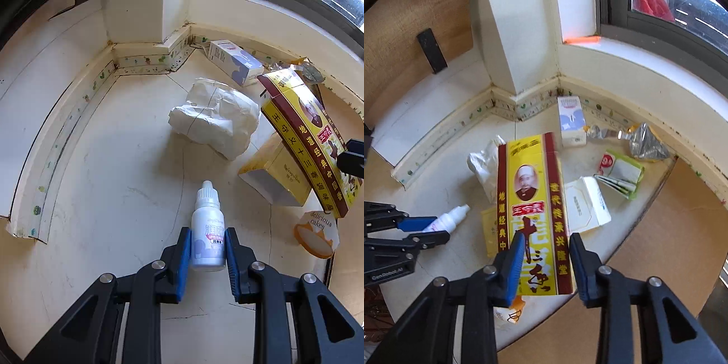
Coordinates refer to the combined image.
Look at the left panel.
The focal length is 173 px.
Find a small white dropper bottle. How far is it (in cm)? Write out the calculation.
Location: (206, 216)
Opposite edges: (191, 226), (225, 225)
Apparent size = √((225 - 191)² + (226 - 225)²) = 34 px
Actual size ≈ 2.3 cm
Depth = focal length · actual size / apparent size = 173 · 2.3 / 34 = 11.7 cm
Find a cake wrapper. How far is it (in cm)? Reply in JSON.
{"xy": [316, 235], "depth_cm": 12.0}
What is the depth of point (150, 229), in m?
0.15
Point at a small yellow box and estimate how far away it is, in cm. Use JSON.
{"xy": [276, 173], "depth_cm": 13.2}
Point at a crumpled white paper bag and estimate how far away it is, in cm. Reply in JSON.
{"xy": [217, 117], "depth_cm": 13.5}
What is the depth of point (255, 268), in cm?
7.5
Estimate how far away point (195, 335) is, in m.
0.12
